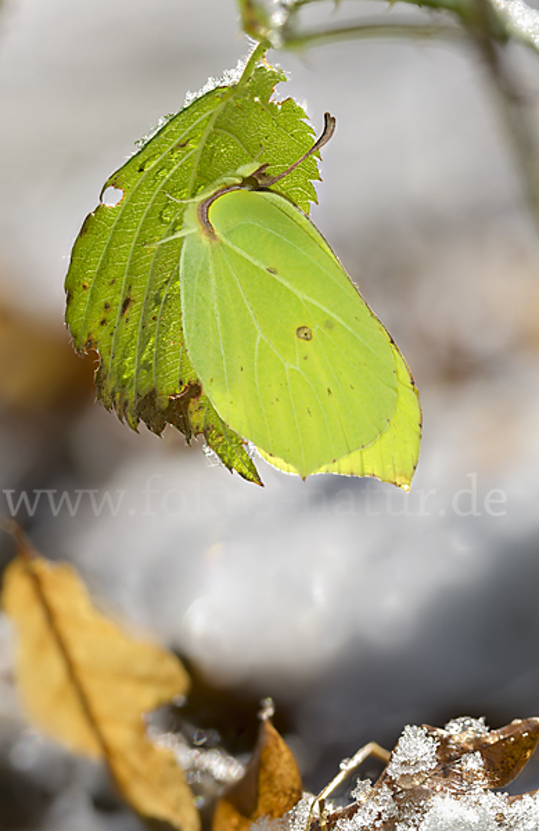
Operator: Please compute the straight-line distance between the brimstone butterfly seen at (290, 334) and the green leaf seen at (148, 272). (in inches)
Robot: roughly 0.6 in
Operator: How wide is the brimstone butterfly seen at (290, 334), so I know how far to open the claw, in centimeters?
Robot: roughly 1.9 cm
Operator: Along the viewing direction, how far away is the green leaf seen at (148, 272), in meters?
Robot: roughly 0.068 m
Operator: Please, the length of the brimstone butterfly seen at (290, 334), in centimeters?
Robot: roughly 3.7 cm
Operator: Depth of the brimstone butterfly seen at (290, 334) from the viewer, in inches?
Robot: roughly 2.8 in
